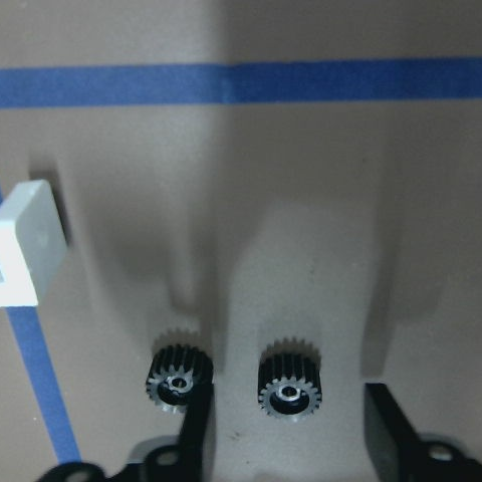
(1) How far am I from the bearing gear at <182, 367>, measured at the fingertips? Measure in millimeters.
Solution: 40
